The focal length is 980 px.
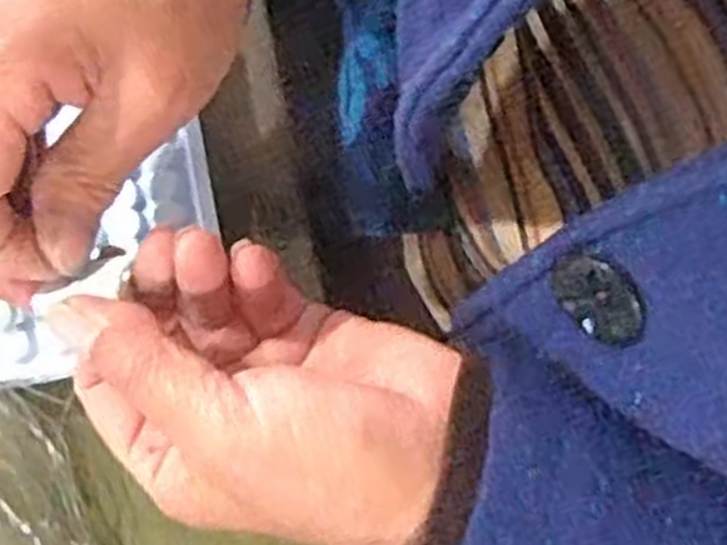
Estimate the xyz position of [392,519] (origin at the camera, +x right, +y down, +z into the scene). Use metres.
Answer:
(0.006, 0.062, 0.251)

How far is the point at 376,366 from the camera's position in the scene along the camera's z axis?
277 mm

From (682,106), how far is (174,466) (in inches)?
6.74

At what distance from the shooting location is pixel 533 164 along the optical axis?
304mm

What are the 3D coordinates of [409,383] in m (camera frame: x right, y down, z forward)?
(0.012, 0.030, 0.269)

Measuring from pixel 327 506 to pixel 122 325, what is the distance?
7.0cm

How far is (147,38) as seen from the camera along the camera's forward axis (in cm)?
24.3

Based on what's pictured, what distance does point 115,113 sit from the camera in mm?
250

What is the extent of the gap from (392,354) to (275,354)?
0.037 metres

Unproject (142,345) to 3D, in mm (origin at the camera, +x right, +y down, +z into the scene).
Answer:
(-58, 19, 252)

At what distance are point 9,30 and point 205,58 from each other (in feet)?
0.170

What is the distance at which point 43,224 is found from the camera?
0.835 ft

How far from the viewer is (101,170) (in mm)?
258

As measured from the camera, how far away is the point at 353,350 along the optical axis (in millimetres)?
287

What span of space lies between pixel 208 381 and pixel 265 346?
0.154 ft

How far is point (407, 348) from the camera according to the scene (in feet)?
0.918

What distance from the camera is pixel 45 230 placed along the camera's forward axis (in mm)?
255
